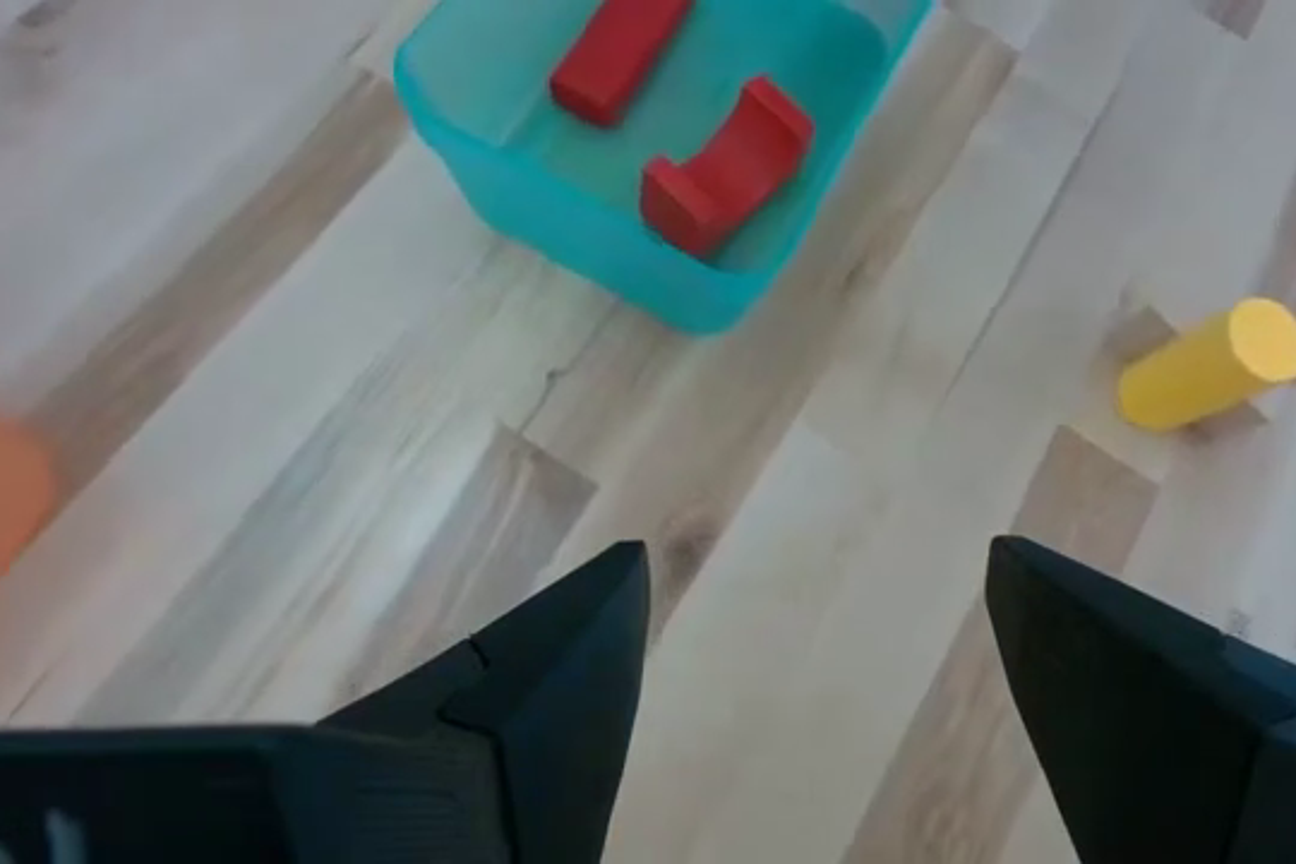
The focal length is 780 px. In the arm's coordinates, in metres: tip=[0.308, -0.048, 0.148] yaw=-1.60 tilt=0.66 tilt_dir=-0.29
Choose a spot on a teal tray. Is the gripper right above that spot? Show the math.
Teal tray: pixel (459, 94)
Spot straight below the gripper: (688, 630)
Error right in the picture ≈ -0.083 m
Error up in the picture ≈ 0.168 m
Picture right, in the arm's axes = (cos(yaw), sin(yaw)) = (cos(-1.60), sin(-1.60)) = (-0.029, -1.000)
Picture up, in the arm's axes = (-sin(yaw), cos(yaw)) = (1.000, -0.029)
Move = error right × picture right + error up × picture up = -0.083 × (-0.029, -1.000) + 0.168 × (1.000, -0.029) = (0.170, 0.078) m
Goal = tip + move = (0.308, -0.048) + (0.170, 0.078) = (0.478, 0.030) m
Distance to move = √(0.170² + 0.078²) = 0.187 m
Lined up (within 0.02 m)? 0.187 ≥ 0.02, so no
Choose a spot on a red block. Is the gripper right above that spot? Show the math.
Red block: pixel (620, 46)
Spot straight below the gripper: (688, 630)
Error right in the picture ≈ -0.032 m
Error up in the picture ≈ 0.211 m
Picture right, in the arm's axes = (cos(yaw), sin(yaw)) = (cos(-1.60), sin(-1.60)) = (-0.029, -1.000)
Picture up, in the arm's axes = (-sin(yaw), cos(yaw)) = (1.000, -0.029)
Move = error right × picture right + error up × picture up = -0.032 × (-0.029, -1.000) + 0.211 × (1.000, -0.029) = (0.212, 0.026) m
Goal = tip + move = (0.308, -0.048) + (0.212, 0.026) = (0.520, -0.022) m
Distance to move = √(0.212² + 0.026²) = 0.214 m
Lined up (within 0.02 m)? 0.214 ≥ 0.02, so no
